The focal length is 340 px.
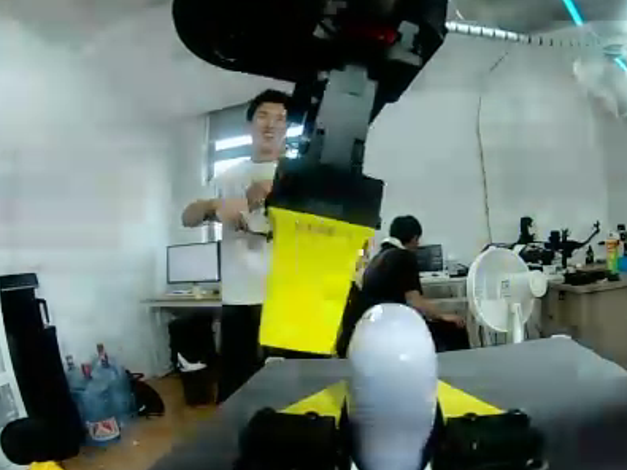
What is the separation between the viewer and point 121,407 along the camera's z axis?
1619 mm

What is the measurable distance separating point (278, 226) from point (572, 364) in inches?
23.71

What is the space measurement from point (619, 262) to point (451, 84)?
215.1 cm

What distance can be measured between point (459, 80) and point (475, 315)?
247.7 cm

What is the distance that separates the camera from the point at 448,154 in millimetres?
2694

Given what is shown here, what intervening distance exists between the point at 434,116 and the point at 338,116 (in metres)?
3.041

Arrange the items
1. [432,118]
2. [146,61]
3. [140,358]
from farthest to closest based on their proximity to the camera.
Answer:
[432,118] > [140,358] > [146,61]

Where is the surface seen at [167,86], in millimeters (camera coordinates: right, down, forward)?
(-1381, -1320, 2613)

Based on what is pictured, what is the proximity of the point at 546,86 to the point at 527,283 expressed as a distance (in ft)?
8.381

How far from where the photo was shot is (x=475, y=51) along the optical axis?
2.585 m

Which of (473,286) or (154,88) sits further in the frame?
(154,88)

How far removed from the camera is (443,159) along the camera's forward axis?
2707 mm

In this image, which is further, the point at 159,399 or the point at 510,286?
the point at 159,399

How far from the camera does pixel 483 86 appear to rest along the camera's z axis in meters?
2.583

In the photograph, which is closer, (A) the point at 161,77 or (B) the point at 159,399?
(B) the point at 159,399

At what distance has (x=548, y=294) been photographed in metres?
1.461

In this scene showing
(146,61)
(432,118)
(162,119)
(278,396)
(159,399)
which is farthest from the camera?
(162,119)

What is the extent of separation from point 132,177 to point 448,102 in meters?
2.879

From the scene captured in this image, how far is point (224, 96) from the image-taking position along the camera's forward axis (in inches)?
117.50

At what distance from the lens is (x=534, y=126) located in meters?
2.419

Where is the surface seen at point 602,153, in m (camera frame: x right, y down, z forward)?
(2.581, -0.835, 2.154)

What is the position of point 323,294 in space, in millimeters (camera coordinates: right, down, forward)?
(2, 16, 92)

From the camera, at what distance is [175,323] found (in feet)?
9.024
